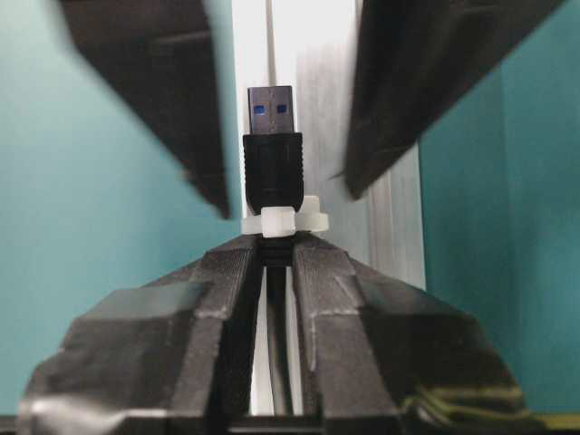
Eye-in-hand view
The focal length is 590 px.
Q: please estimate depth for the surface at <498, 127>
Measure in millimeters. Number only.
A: 228
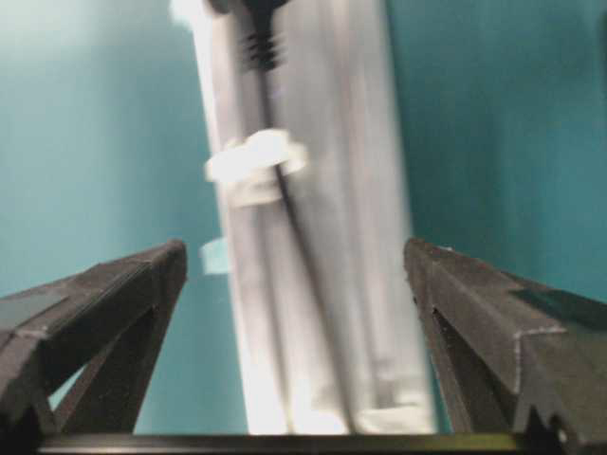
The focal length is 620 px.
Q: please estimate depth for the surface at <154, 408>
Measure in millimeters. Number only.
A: 230
